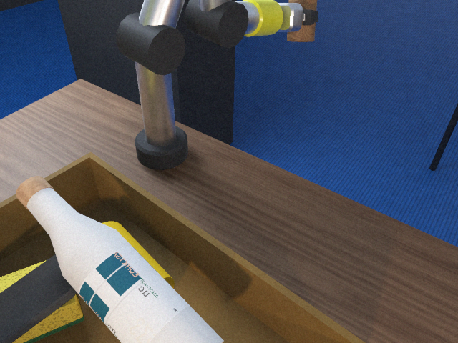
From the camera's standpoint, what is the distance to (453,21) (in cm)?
328.1

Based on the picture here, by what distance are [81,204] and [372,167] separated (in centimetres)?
164.1

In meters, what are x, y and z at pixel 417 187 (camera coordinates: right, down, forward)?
(0.828, 0.071, 1.868)

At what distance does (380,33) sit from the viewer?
3.08m

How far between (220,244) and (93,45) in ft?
4.87

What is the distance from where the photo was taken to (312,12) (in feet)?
2.25

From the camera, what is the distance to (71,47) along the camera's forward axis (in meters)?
1.80

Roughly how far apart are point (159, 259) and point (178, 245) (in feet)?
0.11

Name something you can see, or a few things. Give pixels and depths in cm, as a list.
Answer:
- bottle (113, 274): 34.8 cm

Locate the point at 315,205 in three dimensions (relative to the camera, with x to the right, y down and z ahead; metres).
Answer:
(0.120, 0.047, 0.589)

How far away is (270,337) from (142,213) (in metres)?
0.21

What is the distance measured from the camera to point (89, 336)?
439mm

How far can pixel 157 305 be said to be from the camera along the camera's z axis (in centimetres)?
34.0

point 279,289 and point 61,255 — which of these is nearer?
point 61,255

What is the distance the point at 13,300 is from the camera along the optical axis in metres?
0.40

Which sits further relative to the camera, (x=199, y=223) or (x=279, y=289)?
(x=199, y=223)

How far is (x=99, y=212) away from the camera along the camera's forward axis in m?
0.57

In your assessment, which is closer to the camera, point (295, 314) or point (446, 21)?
point (295, 314)
